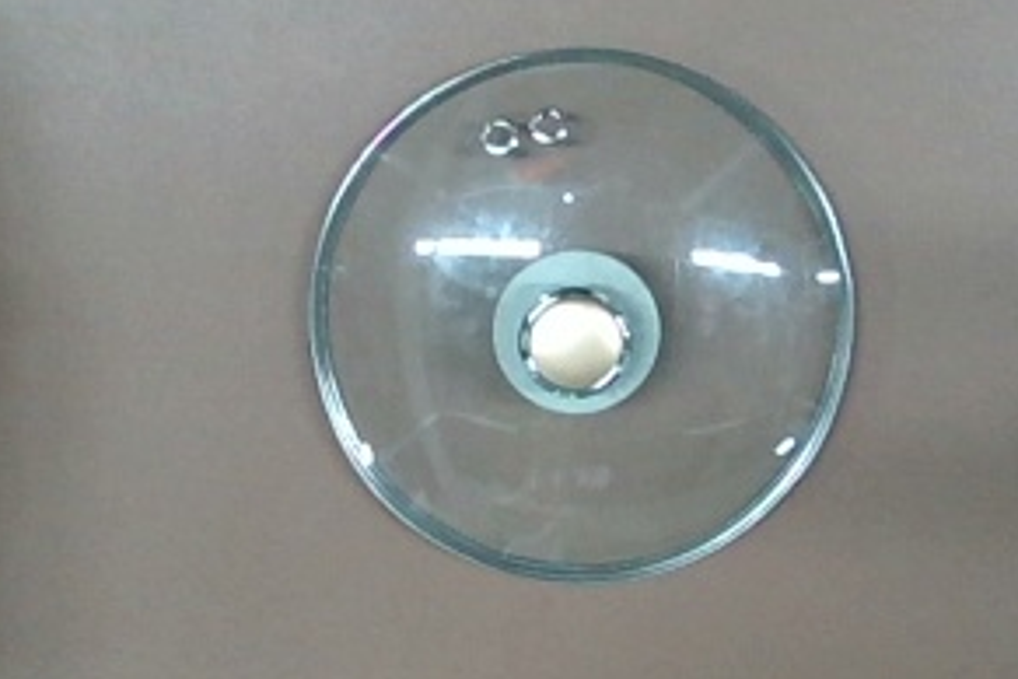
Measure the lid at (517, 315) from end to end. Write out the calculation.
Physical size ≈ 24.2 cm
Endpoints: (313, 315), (855, 315)
Size in pixels = 855 − 313 = 542 px
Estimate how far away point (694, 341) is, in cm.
60.7
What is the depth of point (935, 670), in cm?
62.9
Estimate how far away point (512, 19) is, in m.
0.585
